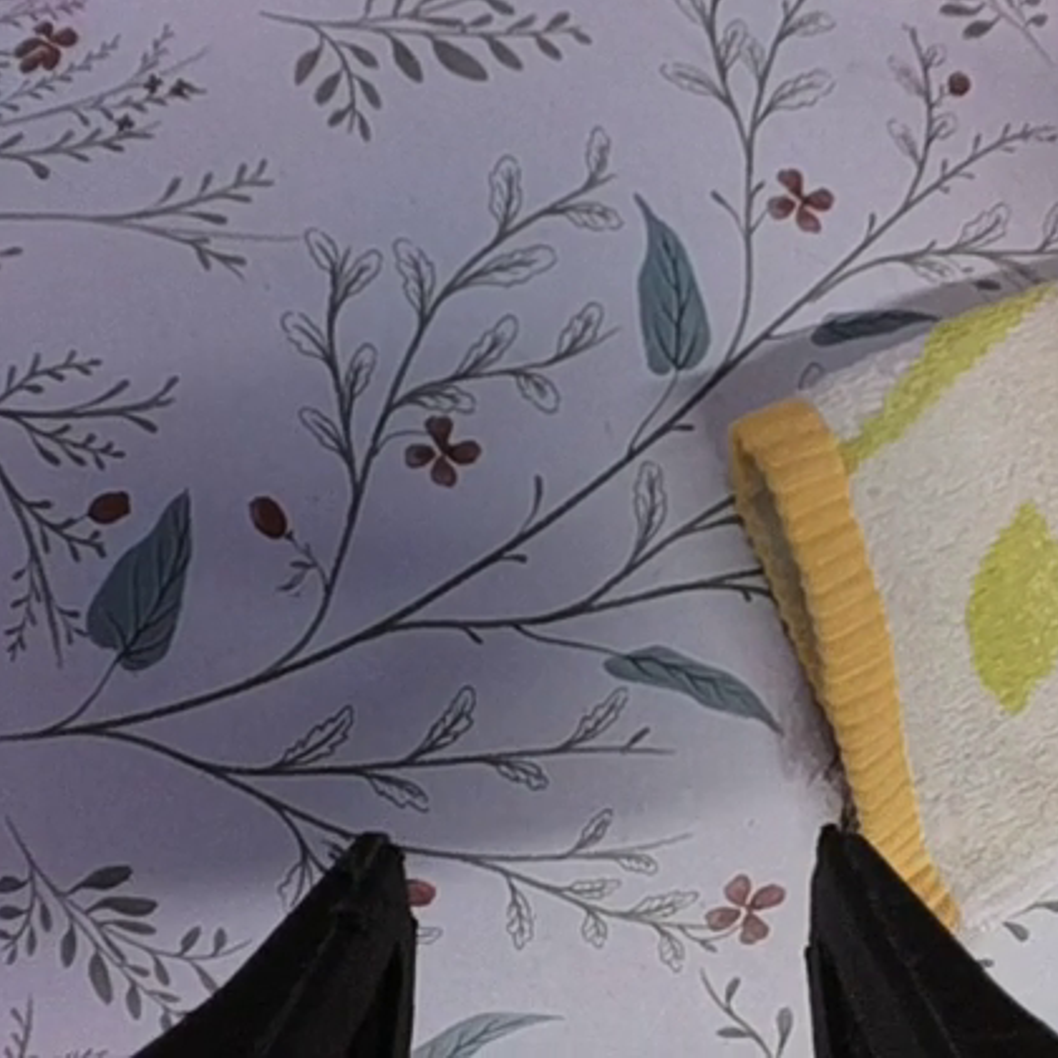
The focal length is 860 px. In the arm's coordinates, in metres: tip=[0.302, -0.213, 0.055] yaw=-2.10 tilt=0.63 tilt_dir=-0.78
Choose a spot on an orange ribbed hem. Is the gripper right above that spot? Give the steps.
Orange ribbed hem: at (794, 492)
Where the gripper would land: (560, 780)
Offset right in the picture ≈ 0.035 m
Offset up in the picture ≈ 0.049 m
Picture right, in the arm's axes = (cos(yaw), sin(yaw)) = (cos(-2.10), sin(-2.10)) = (-0.505, -0.863)
Picture up, in the arm's axes = (-sin(yaw), cos(yaw)) = (0.863, -0.505)
Move = offset right * picture right + offset up * picture up = 0.035 * (-0.505, -0.863) + 0.049 * (0.863, -0.505) = (0.025, -0.055) m
New position = tip + move = (0.302, -0.213) + (0.025, -0.055) = (0.327, -0.268) m
Length of the move = sqrt(0.025^2 + (-0.055)^2) = 0.060 m
Lined up (within 0.02 m)? 0.060 >= 0.02, so no
